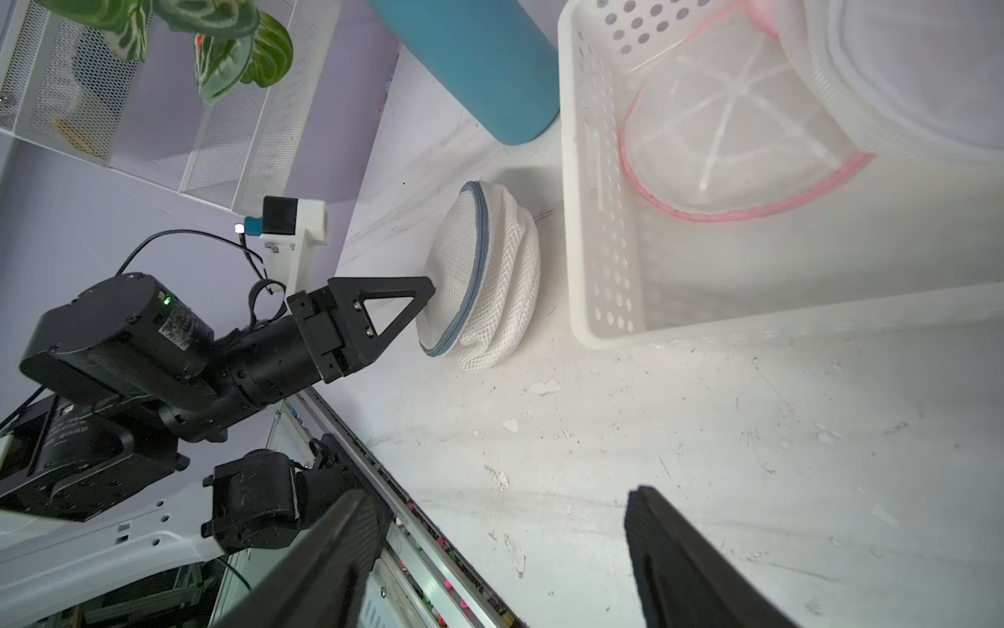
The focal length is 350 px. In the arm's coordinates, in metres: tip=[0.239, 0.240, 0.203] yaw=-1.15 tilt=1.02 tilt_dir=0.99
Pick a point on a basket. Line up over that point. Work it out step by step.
Basket: at (887, 256)
Going straight down, the gripper lands at: (688, 469)
Error right in the picture ≈ 0.115 m
Error up in the picture ≈ 0.105 m
Picture right, in the arm's axes = (cos(yaw), sin(yaw)) = (cos(-1.15), sin(-1.15)) = (0.408, -0.913)
Picture up, in the arm's axes = (-sin(yaw), cos(yaw)) = (0.913, 0.408)
Move = error right × picture right + error up × picture up = 0.115 × (0.408, -0.913) + 0.105 × (0.913, 0.408) = (0.143, -0.062) m
Target = tip + move = (0.239, 0.240) + (0.143, -0.062) = (0.382, 0.178) m
Distance to move = √(0.143² + (-0.062)²) = 0.156 m
Already lined up (within 0.02 m)? 0.156 ≥ 0.02, so no
